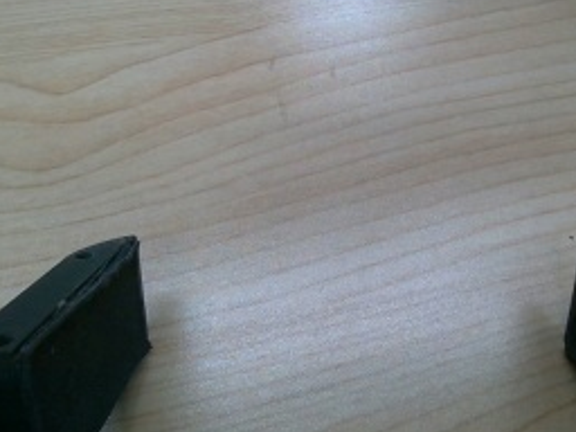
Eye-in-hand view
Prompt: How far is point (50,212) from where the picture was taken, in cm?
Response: 11.6 cm.

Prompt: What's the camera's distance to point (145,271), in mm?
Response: 108 mm.

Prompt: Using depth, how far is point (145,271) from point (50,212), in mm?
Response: 28 mm.

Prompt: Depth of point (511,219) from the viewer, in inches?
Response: 4.3 in.

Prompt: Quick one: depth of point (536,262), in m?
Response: 0.105 m.

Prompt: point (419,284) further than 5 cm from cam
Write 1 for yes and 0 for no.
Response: 1

